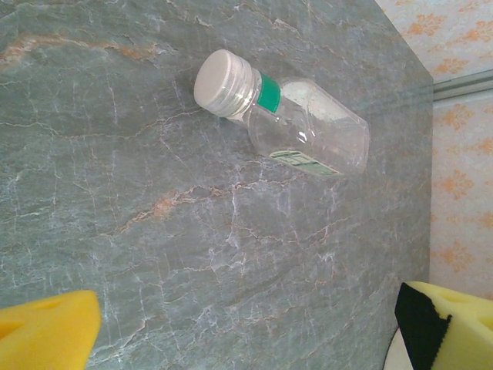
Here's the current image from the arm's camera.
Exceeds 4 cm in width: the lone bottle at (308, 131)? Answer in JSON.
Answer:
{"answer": true}
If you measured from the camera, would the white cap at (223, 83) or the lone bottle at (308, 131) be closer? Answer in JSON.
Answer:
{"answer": "white cap"}
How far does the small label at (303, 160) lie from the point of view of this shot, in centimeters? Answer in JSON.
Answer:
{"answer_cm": 25.0}
